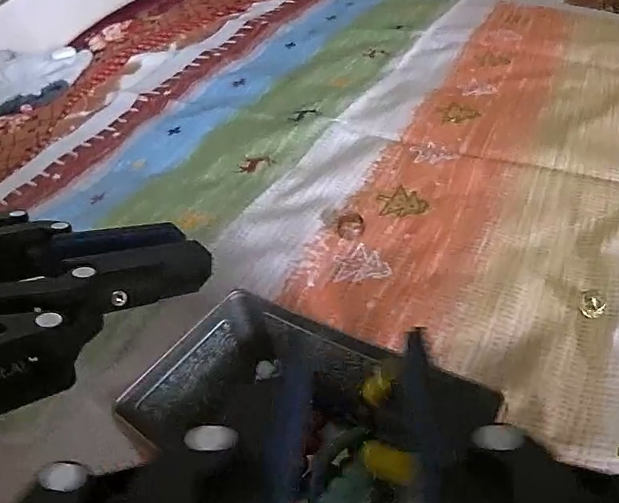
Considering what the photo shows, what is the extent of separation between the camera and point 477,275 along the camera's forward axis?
30.1 centimetres

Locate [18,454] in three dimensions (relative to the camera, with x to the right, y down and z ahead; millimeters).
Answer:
(-186, 128, 251)

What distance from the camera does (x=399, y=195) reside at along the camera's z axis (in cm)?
37.3

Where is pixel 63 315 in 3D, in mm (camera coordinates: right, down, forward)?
(-63, 17, 113)

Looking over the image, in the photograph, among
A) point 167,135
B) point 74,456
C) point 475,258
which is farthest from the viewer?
point 167,135

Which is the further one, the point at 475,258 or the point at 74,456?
the point at 475,258

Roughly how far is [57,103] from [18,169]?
173mm

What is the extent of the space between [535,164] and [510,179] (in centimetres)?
3.0

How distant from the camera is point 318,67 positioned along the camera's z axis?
1.848 feet

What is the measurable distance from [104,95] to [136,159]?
0.772 feet

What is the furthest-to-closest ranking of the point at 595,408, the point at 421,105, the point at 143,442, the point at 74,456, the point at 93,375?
the point at 421,105 → the point at 93,375 → the point at 74,456 → the point at 595,408 → the point at 143,442

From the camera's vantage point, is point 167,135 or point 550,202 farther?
point 167,135

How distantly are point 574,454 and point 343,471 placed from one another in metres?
0.113

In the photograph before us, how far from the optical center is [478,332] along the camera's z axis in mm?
272

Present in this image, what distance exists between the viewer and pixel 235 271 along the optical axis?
339mm

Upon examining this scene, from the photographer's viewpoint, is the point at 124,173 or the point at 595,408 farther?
the point at 124,173

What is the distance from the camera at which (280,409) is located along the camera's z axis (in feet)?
0.292

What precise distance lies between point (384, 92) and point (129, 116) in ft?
1.033

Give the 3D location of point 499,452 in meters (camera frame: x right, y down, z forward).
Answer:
(0.032, 0.035, 0.075)

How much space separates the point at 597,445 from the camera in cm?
19.8

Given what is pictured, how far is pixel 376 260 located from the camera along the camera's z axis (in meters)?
0.329

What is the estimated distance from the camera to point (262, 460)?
0.250 feet

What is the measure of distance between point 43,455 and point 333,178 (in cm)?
30.1
